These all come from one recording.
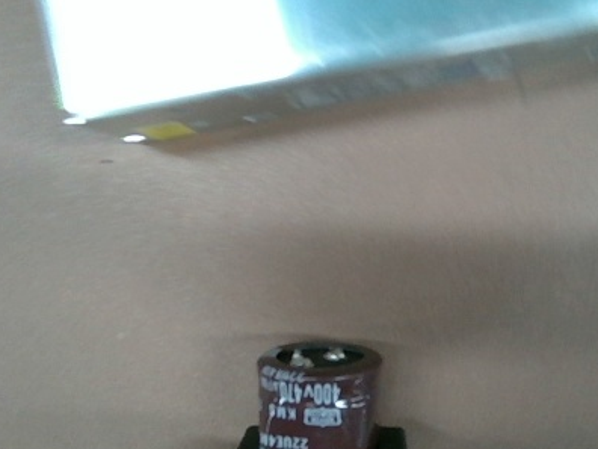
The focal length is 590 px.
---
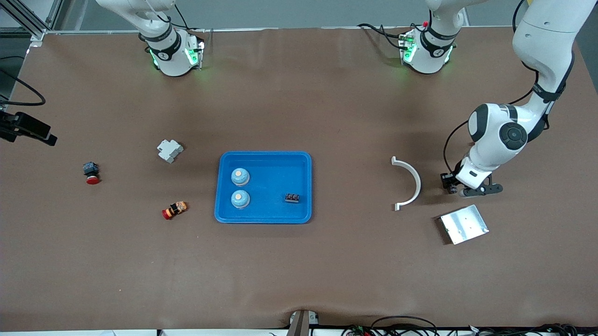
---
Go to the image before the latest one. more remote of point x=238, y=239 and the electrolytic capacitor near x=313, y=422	point x=238, y=239
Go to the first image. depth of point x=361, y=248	161 mm
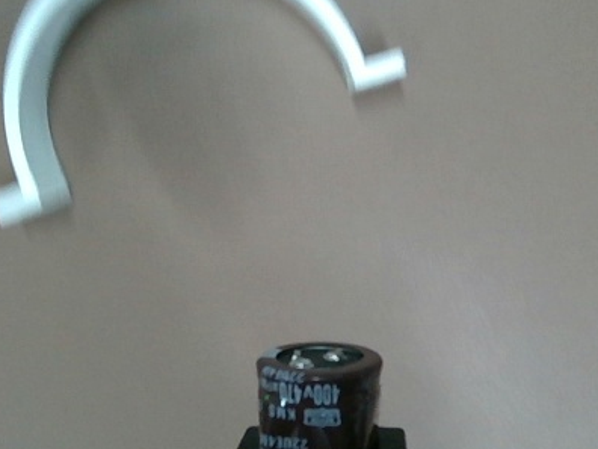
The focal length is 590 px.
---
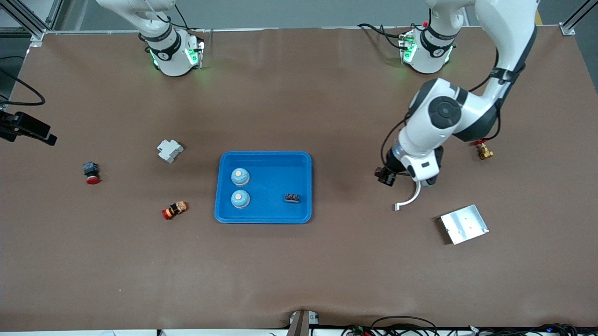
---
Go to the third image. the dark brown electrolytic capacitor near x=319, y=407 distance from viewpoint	124 mm
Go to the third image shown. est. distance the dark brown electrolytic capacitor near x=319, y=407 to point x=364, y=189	187 mm
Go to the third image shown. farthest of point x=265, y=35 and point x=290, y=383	point x=265, y=35
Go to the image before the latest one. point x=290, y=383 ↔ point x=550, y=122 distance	228 mm
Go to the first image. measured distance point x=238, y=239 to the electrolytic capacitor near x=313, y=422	58 mm
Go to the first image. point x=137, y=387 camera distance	168 mm
